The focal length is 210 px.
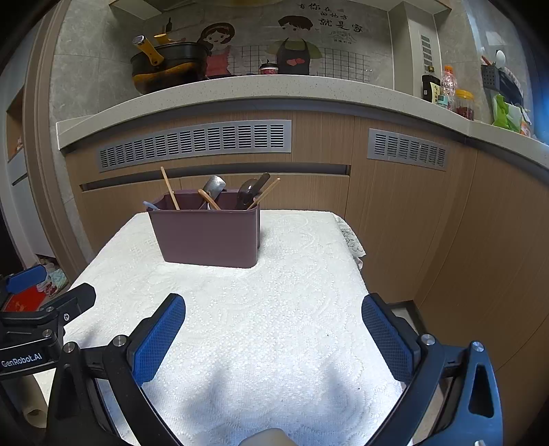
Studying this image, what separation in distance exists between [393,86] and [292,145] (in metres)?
0.872

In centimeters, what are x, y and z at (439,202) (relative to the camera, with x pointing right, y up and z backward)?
(52.7, 9.8, -51.4)

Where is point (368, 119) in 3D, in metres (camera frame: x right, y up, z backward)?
(0.230, 0.273, -0.421)

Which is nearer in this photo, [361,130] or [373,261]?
[361,130]

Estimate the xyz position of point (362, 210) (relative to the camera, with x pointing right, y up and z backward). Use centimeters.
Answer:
(24.4, 6.2, -53.9)

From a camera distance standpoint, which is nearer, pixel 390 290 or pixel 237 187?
pixel 237 187

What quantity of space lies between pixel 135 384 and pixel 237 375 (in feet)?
0.583

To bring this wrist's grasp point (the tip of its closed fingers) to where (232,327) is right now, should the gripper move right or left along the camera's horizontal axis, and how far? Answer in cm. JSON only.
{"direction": "left", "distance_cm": 5.3}

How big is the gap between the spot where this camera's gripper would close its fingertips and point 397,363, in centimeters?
8.5

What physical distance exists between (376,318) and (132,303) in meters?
0.323

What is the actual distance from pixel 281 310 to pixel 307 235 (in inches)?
7.78

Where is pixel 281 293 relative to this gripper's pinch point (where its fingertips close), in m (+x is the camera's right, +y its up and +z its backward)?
(0.011, -0.051, -0.166)

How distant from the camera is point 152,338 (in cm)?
6.9

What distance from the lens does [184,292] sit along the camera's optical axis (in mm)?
291

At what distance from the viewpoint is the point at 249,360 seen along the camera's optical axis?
0.668 ft

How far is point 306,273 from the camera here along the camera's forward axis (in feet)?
1.090

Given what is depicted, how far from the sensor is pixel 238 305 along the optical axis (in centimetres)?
27.6

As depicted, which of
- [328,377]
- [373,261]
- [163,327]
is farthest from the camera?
[373,261]

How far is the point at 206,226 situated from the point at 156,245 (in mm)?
176

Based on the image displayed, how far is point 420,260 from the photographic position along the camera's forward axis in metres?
0.628

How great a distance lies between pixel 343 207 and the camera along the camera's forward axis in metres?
0.537

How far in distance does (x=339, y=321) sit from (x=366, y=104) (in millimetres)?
449

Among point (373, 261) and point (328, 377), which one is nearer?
point (328, 377)

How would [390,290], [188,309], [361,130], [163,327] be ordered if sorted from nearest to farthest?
1. [163,327]
2. [188,309]
3. [361,130]
4. [390,290]

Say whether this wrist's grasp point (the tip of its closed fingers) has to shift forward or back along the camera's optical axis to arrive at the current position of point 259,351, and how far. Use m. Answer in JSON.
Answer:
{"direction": "forward", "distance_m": 0.085}

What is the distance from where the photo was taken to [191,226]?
12.05 inches

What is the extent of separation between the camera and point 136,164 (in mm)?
478
